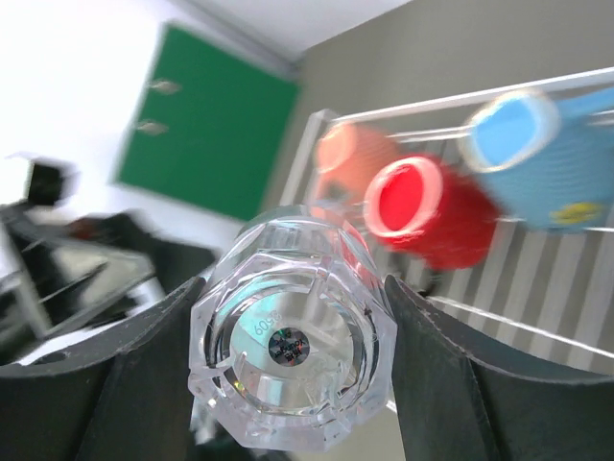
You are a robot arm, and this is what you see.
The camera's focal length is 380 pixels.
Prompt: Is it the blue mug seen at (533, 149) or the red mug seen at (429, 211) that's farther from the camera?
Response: the red mug

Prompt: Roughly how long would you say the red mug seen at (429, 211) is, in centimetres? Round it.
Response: 12 cm

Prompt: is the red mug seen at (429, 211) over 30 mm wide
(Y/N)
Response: Y

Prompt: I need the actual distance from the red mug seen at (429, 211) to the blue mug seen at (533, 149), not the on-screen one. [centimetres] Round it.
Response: 9 cm

